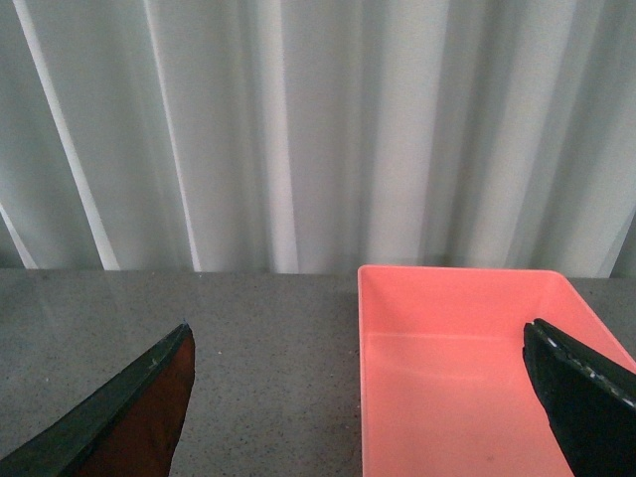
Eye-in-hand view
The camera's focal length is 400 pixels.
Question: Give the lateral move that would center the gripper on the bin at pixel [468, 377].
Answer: right by 16.6 cm

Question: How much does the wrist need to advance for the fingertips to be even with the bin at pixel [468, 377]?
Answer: 24.3 cm

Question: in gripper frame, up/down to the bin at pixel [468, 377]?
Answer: down by 29.5 cm

